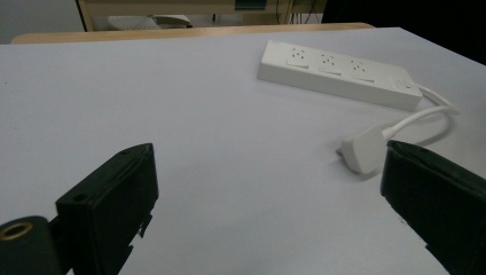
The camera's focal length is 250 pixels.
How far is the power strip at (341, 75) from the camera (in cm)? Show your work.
Real size ≈ 21.4 cm
Edges: (262, 59), (420, 92)
Apparent size = sqrt((420 - 262)^2 + (92 - 59)^2) = 161 px
Depth = focal length * real size / apparent size = 250 * 21.4 / 161 = 33.2 cm
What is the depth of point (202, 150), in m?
0.228
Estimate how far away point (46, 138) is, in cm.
21.4
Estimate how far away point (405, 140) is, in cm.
28.0
